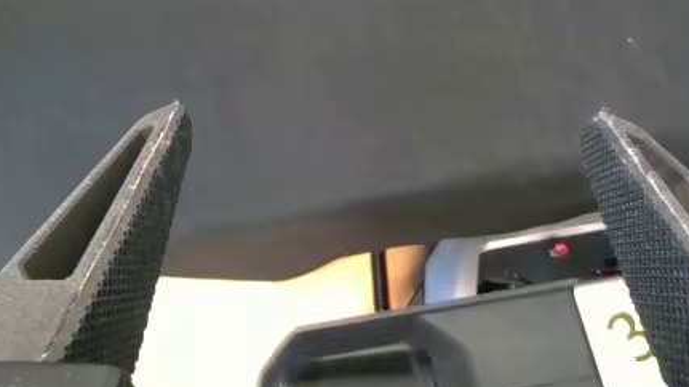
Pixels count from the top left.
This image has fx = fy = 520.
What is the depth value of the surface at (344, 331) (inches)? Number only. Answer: 14
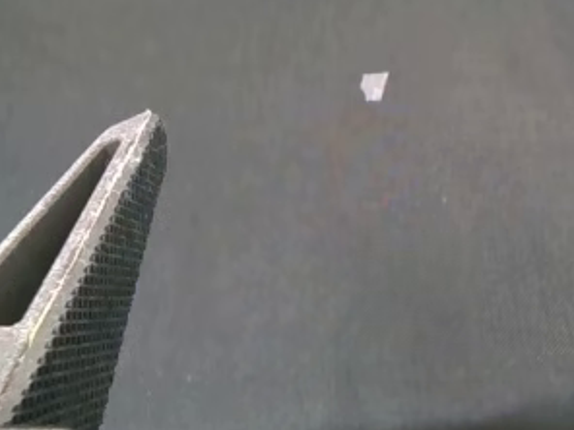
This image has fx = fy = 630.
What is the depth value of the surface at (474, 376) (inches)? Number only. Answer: 12
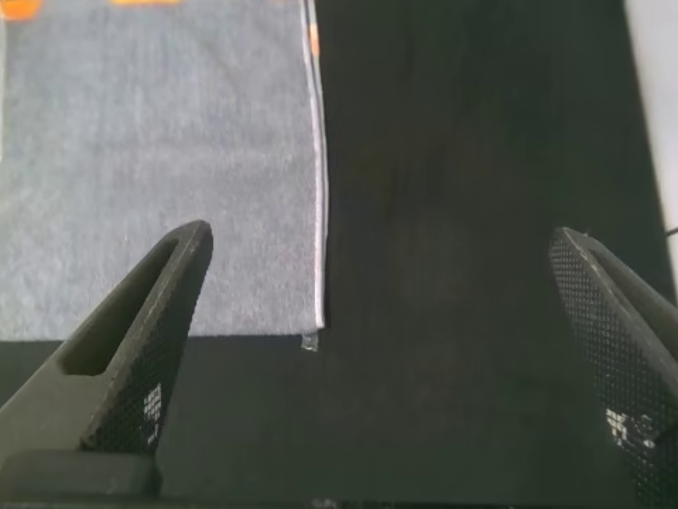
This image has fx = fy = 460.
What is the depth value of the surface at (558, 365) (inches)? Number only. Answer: 14
